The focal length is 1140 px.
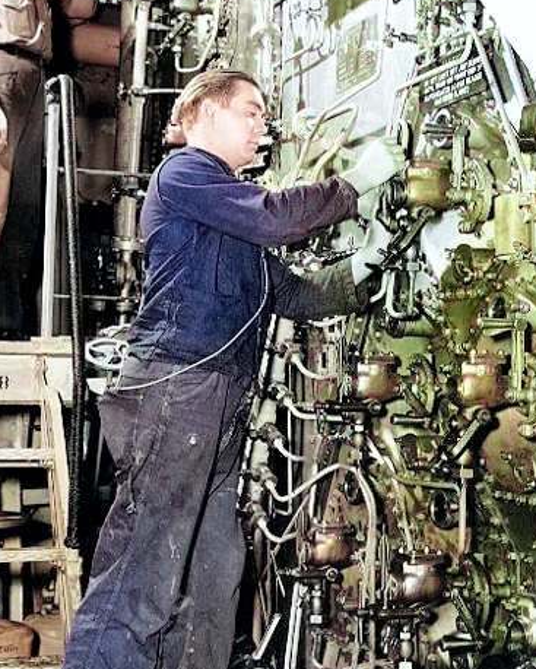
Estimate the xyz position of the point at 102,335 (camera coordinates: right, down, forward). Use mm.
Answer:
(-609, 3, 4215)

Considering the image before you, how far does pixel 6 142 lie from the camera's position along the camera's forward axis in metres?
4.33

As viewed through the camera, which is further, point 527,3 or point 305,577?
point 305,577

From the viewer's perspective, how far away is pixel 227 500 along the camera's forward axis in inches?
124

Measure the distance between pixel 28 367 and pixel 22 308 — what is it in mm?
488

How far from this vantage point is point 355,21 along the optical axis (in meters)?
3.52

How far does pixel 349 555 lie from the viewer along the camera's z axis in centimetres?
331

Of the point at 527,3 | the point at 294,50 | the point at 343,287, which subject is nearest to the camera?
the point at 527,3

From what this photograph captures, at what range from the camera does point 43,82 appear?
444 centimetres

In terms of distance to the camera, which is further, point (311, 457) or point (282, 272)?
point (311, 457)

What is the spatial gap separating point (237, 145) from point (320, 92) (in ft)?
2.61

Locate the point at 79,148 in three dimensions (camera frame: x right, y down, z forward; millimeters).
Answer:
(-769, -760, 4642)

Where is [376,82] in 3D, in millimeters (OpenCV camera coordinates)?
(321, -749, 3397)

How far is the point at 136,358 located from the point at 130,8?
6.31 ft

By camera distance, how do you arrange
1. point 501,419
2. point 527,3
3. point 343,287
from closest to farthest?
point 527,3 → point 501,419 → point 343,287

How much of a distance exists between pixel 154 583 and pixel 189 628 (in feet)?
0.89

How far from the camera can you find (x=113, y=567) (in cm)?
295

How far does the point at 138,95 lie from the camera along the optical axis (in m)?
4.32

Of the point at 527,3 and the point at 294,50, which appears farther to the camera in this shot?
the point at 294,50

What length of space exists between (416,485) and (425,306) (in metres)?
0.48

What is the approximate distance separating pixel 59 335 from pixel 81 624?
1754mm

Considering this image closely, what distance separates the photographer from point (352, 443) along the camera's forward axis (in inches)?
130

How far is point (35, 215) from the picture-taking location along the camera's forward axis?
4.43m
